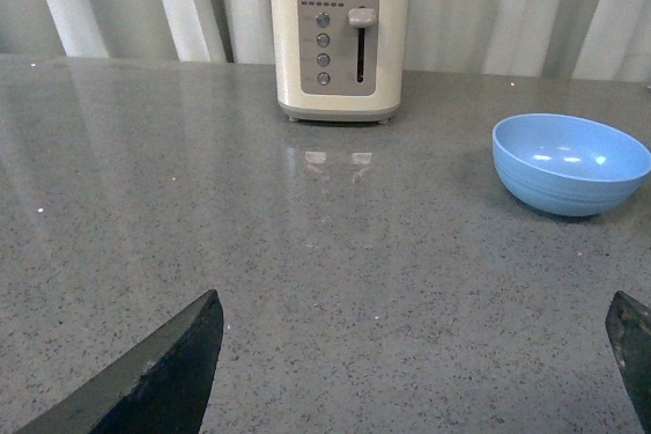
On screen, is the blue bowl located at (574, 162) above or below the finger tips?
above
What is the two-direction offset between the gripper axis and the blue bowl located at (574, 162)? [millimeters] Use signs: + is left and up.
-209, -128
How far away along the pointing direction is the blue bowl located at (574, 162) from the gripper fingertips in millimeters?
365
